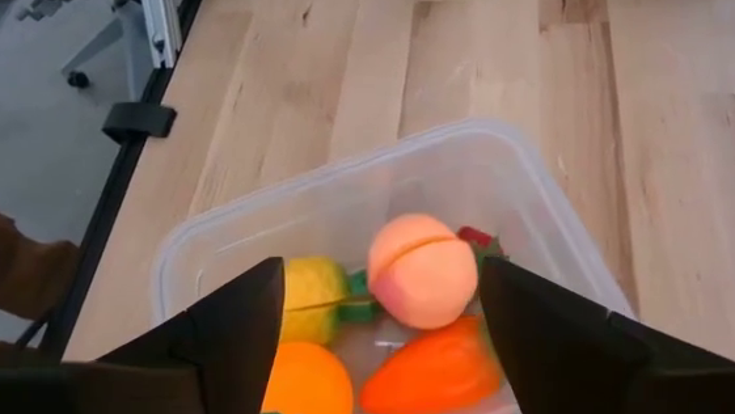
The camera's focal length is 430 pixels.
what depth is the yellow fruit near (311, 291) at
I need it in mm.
about 210 mm
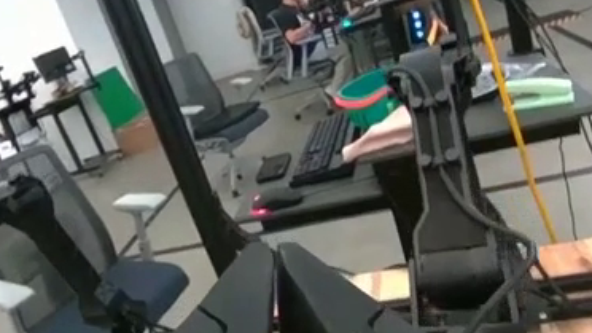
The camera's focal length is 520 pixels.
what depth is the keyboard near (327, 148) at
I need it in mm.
about 1395 mm
